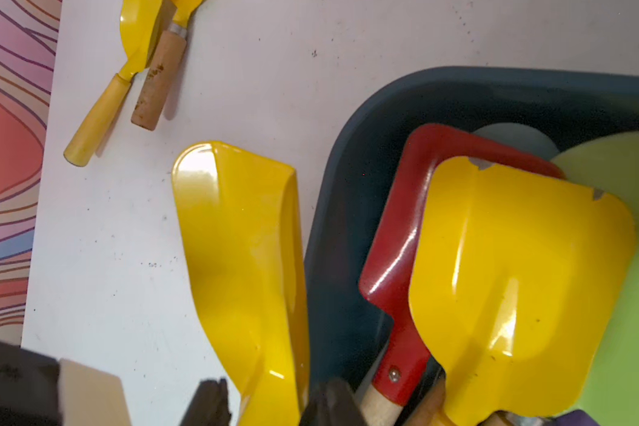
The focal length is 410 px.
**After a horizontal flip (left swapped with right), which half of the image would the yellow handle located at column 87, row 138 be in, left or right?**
Right

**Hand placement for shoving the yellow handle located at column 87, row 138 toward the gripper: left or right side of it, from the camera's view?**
Left

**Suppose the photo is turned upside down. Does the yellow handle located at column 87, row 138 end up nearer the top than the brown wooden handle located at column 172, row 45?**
Yes

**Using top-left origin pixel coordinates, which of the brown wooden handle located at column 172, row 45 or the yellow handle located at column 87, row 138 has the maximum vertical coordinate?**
The yellow handle

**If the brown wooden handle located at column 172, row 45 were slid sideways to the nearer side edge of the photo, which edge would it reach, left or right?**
Left

